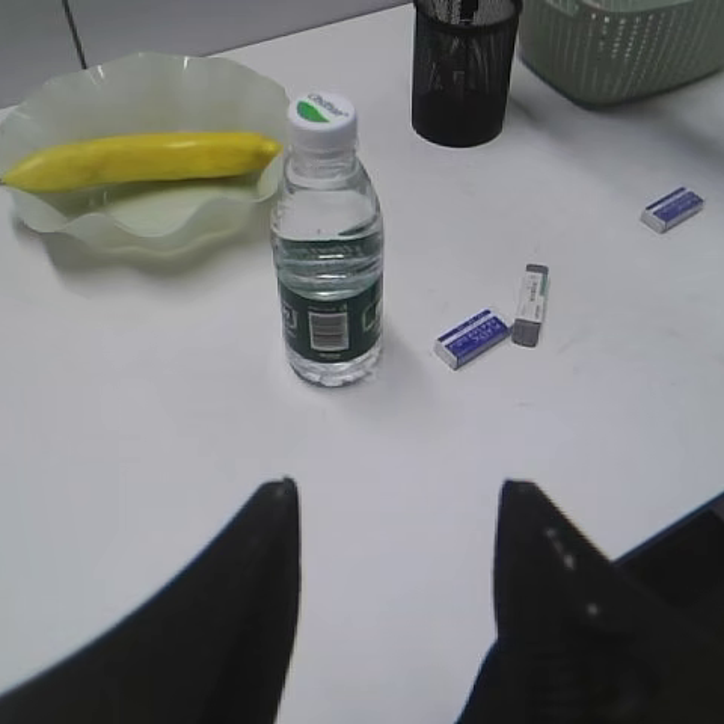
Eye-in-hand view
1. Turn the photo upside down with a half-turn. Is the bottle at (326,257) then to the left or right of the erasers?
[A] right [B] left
[A] right
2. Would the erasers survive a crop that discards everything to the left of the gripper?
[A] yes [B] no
[A] yes
